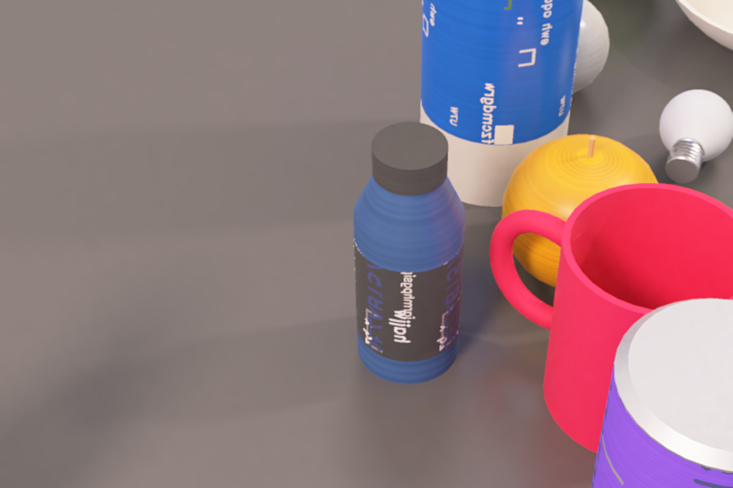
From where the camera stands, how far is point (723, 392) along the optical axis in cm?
39.0

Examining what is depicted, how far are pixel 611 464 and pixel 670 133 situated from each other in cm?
26.1

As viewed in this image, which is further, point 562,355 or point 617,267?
point 617,267

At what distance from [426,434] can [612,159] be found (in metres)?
0.147

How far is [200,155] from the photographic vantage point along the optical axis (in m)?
0.657

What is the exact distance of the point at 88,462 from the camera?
1.671 ft

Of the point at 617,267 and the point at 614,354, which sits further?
the point at 617,267

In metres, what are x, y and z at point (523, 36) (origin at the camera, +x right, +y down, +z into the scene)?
(0.071, -0.094, 0.553)

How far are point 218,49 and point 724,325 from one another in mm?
408

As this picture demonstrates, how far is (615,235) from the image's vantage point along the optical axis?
51.4 cm

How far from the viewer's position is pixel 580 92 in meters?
0.693

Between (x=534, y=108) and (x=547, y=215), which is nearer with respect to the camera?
(x=547, y=215)

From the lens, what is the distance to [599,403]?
489mm

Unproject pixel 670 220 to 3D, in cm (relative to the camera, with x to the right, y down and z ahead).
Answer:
(12.6, -1.0, 50.7)

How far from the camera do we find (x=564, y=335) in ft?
1.599

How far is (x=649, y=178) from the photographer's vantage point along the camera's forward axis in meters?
0.547

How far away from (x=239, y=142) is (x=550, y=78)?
181 millimetres
